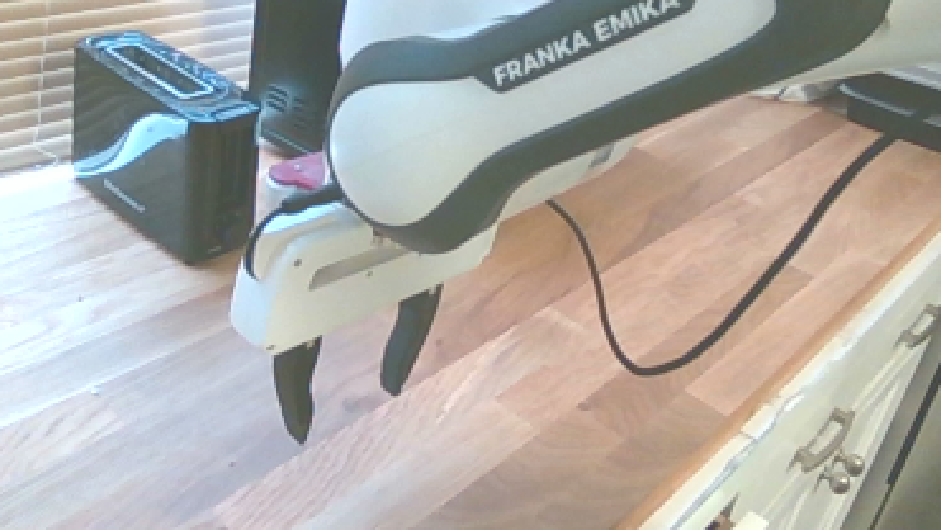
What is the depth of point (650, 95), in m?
0.379
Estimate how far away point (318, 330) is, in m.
0.607
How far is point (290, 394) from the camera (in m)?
0.648
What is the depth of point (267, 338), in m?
0.575
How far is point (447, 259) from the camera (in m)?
0.675
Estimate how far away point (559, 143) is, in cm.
40.3
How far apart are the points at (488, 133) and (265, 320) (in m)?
0.218
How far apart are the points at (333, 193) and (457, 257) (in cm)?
13.4
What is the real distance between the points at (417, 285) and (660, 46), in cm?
32.9
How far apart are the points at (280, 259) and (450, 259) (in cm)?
15.3
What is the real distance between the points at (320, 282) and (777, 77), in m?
0.310
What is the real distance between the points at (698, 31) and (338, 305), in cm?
31.8
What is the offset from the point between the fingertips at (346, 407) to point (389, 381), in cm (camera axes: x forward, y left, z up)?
2.6, -2.9, 1.1
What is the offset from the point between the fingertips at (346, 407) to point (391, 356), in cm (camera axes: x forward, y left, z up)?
1.9, -3.1, 3.1
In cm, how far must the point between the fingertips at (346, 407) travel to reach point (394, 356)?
4.8
